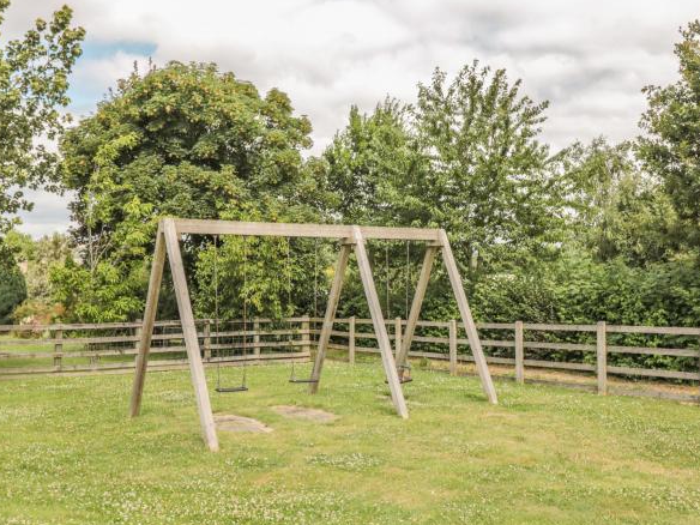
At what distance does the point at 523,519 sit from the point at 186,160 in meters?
16.6

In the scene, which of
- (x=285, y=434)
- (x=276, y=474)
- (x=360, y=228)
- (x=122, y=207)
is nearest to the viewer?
(x=276, y=474)

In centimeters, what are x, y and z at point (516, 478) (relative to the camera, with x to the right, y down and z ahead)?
(165, 216, 628)

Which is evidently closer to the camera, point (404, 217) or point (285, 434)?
point (285, 434)

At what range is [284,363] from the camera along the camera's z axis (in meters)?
17.4

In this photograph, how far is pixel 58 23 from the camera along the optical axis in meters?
15.7

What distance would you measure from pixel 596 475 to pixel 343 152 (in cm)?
2412

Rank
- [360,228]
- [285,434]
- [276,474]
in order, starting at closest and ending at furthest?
[276,474], [285,434], [360,228]

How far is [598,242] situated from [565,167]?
27.3 ft

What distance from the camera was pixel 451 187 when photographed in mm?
18518

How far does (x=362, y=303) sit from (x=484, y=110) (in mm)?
6817

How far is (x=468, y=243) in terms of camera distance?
60.7ft

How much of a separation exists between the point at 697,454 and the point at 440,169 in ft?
41.3

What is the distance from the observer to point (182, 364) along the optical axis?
1626cm

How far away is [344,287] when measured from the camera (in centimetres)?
1974

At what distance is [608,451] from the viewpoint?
24.3 ft

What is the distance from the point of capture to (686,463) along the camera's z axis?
6.90m

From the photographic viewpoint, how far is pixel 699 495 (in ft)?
18.9

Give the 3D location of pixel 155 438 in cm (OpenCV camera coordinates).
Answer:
(-255, 230, 825)

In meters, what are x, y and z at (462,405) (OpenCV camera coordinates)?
(1.84, 2.35, 10.35)

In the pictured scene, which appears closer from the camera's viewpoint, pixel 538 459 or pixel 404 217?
pixel 538 459

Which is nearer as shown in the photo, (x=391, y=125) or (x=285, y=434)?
(x=285, y=434)

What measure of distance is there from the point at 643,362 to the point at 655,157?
4207 millimetres
